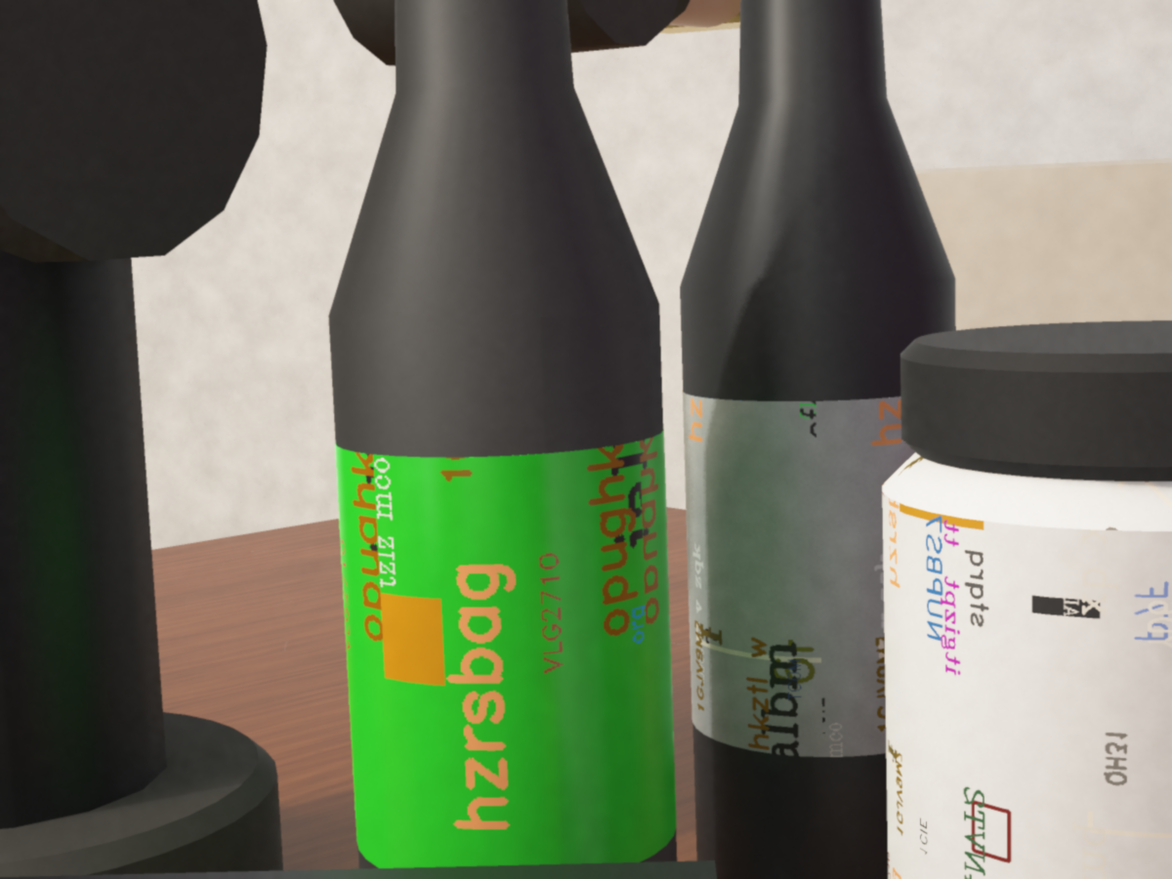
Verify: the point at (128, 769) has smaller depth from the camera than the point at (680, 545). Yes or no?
yes
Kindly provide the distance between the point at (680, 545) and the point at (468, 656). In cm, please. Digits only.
52.6
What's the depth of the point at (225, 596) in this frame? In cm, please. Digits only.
74.0
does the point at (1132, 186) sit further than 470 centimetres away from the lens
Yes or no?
no
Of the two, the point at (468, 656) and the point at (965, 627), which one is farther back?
point at (468, 656)
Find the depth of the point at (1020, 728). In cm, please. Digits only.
20.9
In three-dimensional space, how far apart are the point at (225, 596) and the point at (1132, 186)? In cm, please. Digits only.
145.3
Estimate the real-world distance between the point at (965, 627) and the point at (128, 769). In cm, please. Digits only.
21.9
